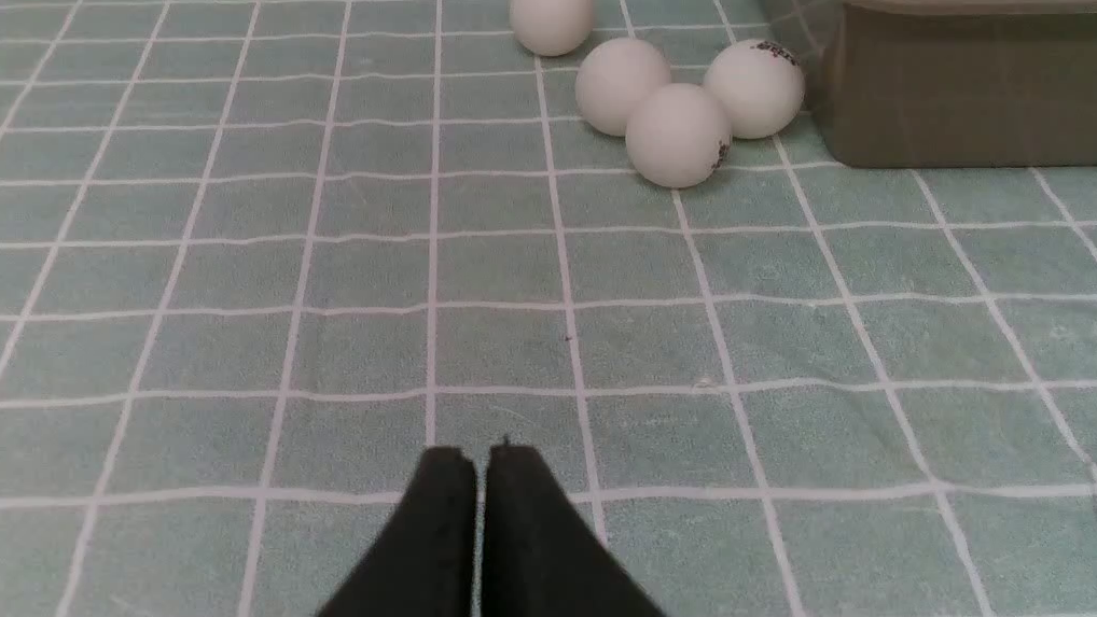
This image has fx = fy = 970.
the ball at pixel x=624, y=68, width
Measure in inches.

Close to 1.5 inches.

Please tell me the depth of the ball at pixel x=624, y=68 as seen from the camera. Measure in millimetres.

Close to 394 millimetres.

